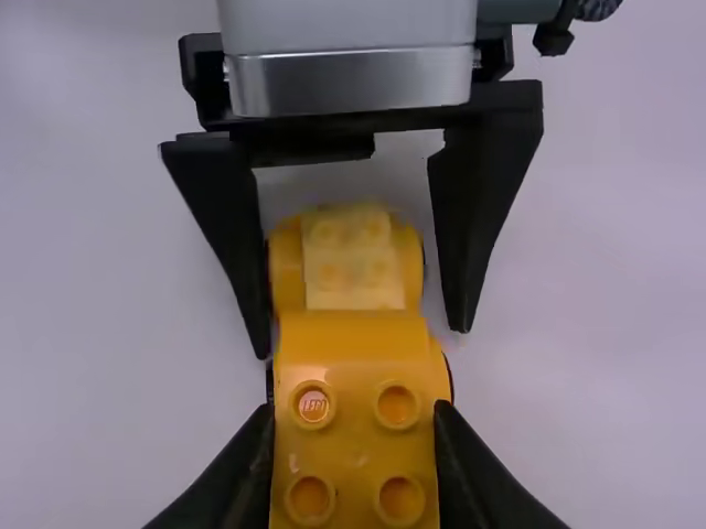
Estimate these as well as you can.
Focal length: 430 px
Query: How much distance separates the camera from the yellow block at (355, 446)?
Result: ~8.0 centimetres.
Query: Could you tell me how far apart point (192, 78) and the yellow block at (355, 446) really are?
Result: ~10.8 centimetres.
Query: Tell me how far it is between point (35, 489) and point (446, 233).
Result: ~16.5 centimetres.
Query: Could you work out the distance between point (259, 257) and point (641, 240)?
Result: ~18.5 centimetres.
